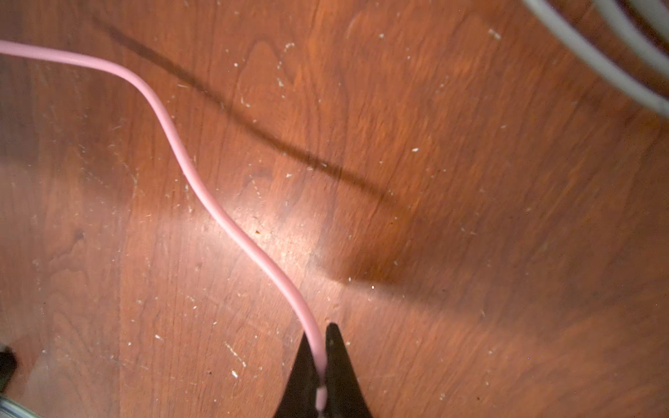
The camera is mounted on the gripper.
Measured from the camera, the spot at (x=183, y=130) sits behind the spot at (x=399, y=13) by 3.0 cm.
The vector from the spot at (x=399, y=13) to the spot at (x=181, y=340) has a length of 20.1 cm.
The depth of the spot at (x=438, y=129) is 9.1 cm.
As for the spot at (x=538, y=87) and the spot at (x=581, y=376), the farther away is the spot at (x=581, y=376).
